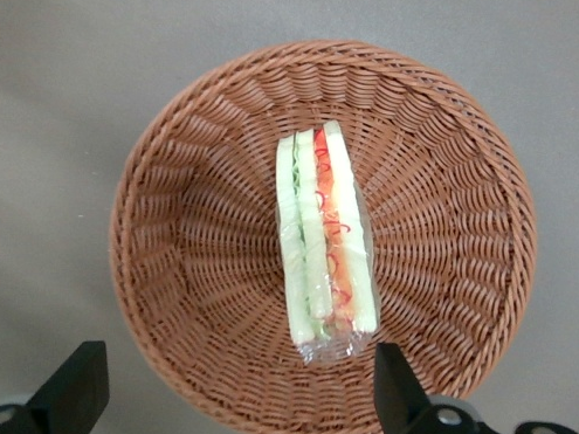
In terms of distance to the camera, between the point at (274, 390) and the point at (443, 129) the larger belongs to the point at (274, 390).
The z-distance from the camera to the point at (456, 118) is 11 inches.
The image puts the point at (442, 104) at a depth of 11 inches.
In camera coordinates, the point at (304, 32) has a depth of 13 inches.
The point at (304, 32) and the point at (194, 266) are 8 inches apart.
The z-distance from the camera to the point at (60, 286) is 15 inches.
